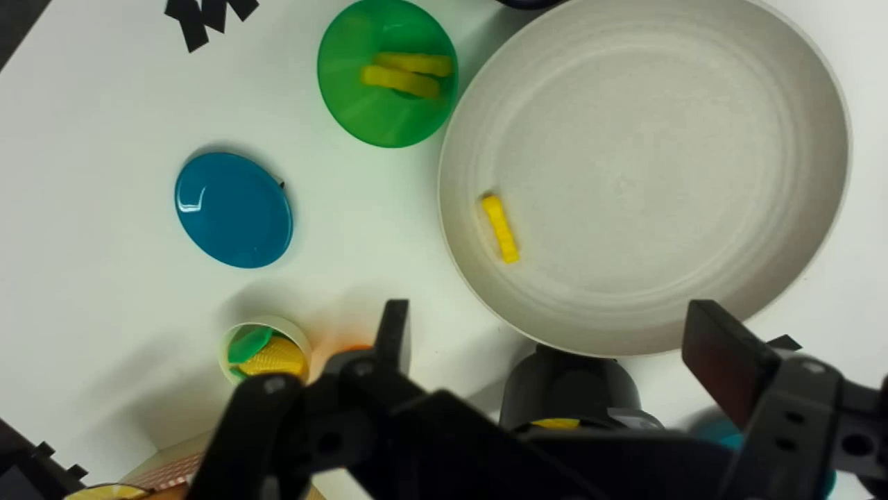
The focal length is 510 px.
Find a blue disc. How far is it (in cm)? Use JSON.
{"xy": [236, 211], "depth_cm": 40.0}
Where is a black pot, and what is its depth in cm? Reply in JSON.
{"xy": [569, 382], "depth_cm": 37.3}
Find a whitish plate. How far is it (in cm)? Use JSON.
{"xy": [659, 174], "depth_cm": 34.6}
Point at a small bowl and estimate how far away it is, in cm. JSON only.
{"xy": [291, 329], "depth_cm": 42.3}
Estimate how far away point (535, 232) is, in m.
0.38
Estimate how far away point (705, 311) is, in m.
0.15
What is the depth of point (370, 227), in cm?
39.9
